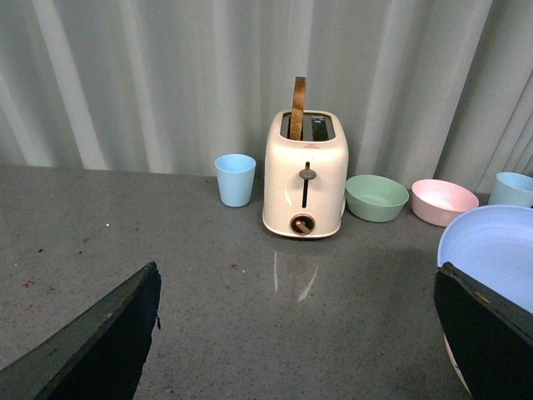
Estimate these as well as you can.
the light blue plate near column 495, row 251 left/right from fingers:
10.1 inches right
remaining TCP advance to the light blue plate near column 495, row 251:
8.9 inches
